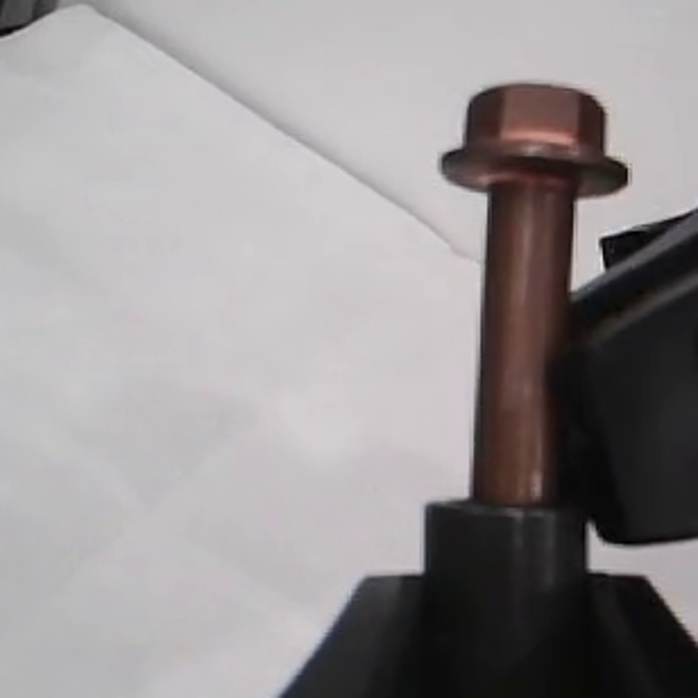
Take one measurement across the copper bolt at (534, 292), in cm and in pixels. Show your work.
True span ~ 4.3 cm
Edges: (534, 84), (534, 504)
Span in the image = 504 - 84 = 420 px
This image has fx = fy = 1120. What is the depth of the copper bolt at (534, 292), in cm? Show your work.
Depth = focal length * true span / span in the image = 1120 * 4.3 / 420 = 11.5 cm
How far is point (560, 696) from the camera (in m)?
0.107
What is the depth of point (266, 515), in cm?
50.4
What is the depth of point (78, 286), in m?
0.566
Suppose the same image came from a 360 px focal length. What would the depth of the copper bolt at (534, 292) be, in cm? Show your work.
Depth = focal length * true span / span in the image = 360 * 4.3 / 420 = 3.7 cm
